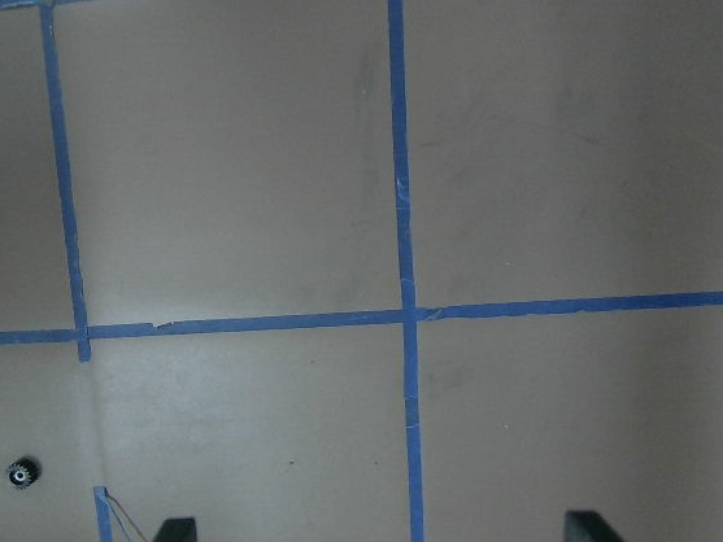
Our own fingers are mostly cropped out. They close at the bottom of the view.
- Please report the distance between the fingertips and the small dark toothed bearing gear. A rough figure will do. Don't use digits.
- forty-one centimetres
